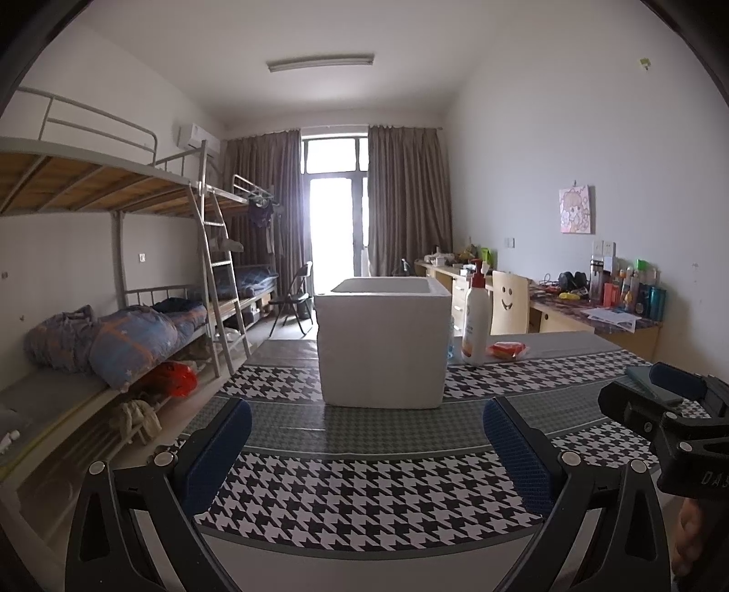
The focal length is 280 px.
Query: ok so the houndstooth-patterned table at pixel <365, 492> and the surface at <553, 148>, which one is further away from the camera in this shot
Result: the surface at <553, 148>
Query: how far behind the white foam box at pixel <383, 337>, depth-wise, is the surface at <520, 285>?
Result: 80cm
Query: Could you estimate how far the surface at <245, 292> is from the camera?
Result: 295cm
Query: Is the red-orange plastic-wrapped packet at pixel <508, 349> more distant from the camera than 38cm?
Result: yep
Query: What's the camera depth reading for the surface at <221, 160>?
Result: 333cm
Query: what depth is the surface at <446, 431> at
Result: 32cm
